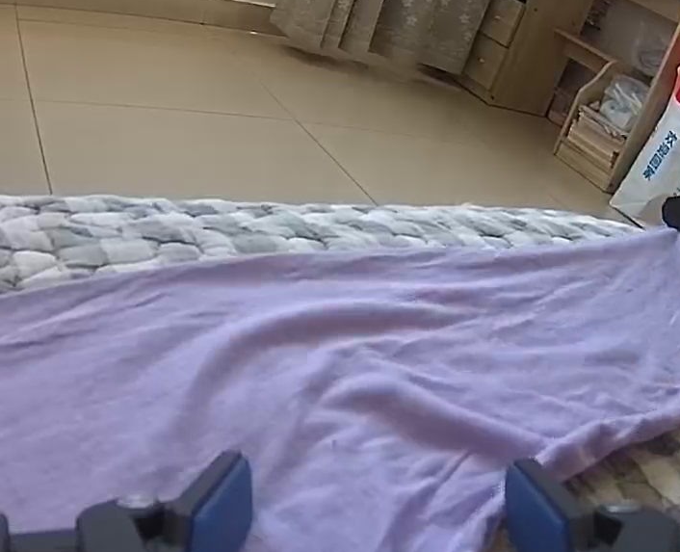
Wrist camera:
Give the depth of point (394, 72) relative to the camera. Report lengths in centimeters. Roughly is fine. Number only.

227

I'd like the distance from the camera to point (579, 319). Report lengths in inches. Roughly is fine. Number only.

11

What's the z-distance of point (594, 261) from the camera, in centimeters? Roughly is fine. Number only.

34

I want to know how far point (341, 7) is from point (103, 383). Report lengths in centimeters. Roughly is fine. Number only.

203

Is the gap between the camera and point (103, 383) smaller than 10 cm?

No

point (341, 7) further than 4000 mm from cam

No

